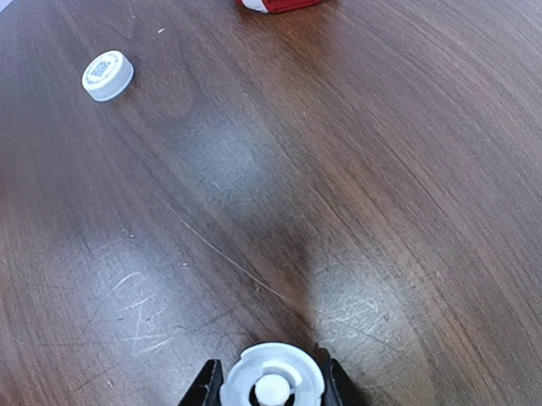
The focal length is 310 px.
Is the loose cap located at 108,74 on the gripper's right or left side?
left

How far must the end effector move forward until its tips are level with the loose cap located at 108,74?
9.9 cm

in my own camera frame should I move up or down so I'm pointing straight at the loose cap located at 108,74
up

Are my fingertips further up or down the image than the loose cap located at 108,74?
down

